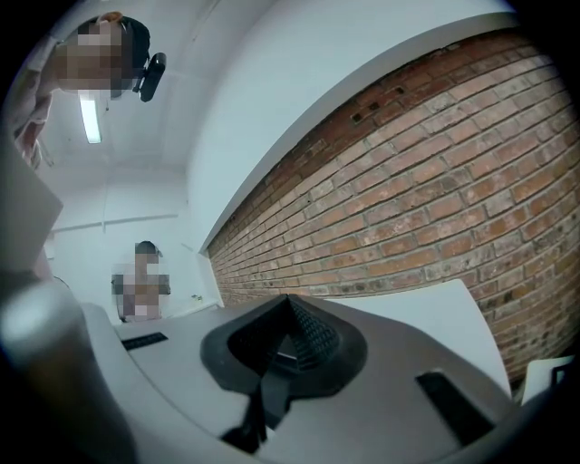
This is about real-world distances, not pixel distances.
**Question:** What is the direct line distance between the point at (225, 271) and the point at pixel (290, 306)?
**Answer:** 1.619 metres.

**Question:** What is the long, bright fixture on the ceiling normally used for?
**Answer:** Lighting the room

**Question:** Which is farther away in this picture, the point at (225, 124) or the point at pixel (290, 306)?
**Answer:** The point at (225, 124).

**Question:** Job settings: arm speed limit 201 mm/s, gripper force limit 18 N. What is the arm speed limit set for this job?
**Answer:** The arm speed limit is 201 mm/s.

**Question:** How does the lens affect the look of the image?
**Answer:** The wide-angle lens bends straight lines and leaves the corners dark.

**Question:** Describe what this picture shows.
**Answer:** A wide-angle view from a gripper camera shows a pale surface with a dark gripper in front, an exposed brick wall on the right, and two people with pixelated faces on the left.

